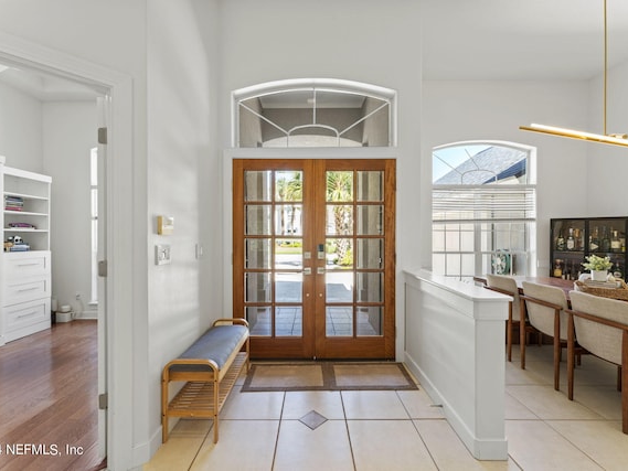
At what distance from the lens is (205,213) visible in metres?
3.11

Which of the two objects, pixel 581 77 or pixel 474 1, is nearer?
pixel 474 1

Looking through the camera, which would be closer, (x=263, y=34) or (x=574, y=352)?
(x=574, y=352)

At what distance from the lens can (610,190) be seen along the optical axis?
4.56m

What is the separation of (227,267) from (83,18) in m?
2.25

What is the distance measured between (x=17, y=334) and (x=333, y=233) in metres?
4.11

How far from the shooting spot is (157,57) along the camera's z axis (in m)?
2.11

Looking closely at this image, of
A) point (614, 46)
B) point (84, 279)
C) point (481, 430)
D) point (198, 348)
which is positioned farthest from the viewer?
point (84, 279)

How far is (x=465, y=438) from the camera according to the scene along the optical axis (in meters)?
2.09

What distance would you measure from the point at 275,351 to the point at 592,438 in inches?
100

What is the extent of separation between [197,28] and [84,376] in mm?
3257

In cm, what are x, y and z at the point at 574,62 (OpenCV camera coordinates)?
(345, -230, 443)

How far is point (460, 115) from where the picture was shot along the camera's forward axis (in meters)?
4.89

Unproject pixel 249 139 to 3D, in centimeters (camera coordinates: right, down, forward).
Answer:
(-69, -104, 361)

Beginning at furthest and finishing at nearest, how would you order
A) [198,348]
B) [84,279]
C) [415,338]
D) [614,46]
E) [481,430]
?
[84,279], [614,46], [415,338], [198,348], [481,430]

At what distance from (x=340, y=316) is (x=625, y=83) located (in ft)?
16.0

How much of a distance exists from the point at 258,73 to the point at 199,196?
1.51 meters

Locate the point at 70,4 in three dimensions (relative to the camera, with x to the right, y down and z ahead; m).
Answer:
(-1.26, -1.19, 1.73)

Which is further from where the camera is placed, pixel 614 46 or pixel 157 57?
pixel 614 46

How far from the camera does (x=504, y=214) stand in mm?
4964

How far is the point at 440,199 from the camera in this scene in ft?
16.4

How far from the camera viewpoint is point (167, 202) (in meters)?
2.27

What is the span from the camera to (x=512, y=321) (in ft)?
11.7
